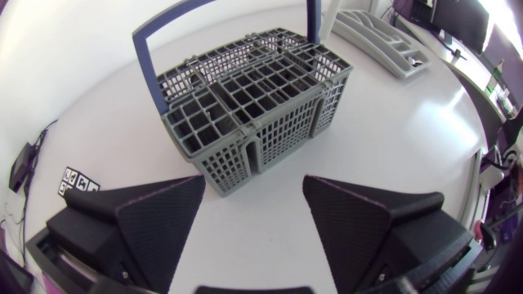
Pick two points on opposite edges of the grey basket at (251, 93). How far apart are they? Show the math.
Actual size: about 17.6 cm
Opposite edges: (223, 46), (293, 150)
Size in the image = sqrt((293 - 223)^2 + (150 - 46)^2) = 125 px
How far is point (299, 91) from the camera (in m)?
0.176
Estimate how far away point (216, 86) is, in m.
0.190
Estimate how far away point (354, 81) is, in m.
0.358
